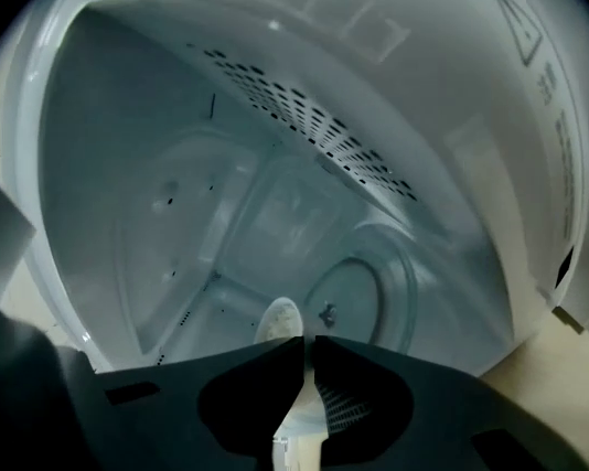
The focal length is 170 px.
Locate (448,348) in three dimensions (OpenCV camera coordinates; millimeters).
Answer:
(96, 69, 65)

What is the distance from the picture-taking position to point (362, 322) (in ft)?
0.477

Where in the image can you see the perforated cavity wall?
(316, 118)

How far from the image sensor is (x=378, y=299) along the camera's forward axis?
0.143 m

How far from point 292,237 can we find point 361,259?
0.134 m

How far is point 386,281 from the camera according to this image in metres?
0.145

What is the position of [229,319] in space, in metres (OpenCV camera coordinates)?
(-0.127, 0.158, 0.291)

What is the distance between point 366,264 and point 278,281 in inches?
7.91

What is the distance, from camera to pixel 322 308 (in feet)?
0.728

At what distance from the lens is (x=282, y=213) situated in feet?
0.930

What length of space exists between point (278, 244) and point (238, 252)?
0.260 ft

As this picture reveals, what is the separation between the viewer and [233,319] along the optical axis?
0.294 m

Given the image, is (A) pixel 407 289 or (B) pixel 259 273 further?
(B) pixel 259 273

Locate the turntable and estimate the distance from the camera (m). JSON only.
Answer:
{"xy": [370, 286], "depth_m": 0.166}

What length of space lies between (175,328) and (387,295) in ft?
0.941

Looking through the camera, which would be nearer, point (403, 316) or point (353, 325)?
point (403, 316)

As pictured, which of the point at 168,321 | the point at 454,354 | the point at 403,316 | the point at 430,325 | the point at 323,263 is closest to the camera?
the point at 454,354

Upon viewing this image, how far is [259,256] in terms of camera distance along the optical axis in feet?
1.055

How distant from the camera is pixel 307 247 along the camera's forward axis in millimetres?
303
